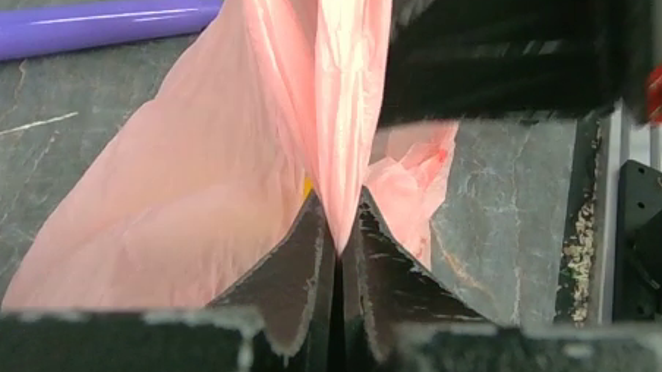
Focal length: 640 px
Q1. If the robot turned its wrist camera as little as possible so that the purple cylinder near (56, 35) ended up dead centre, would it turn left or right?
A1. left

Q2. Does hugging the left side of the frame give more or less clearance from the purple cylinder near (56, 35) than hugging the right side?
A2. less

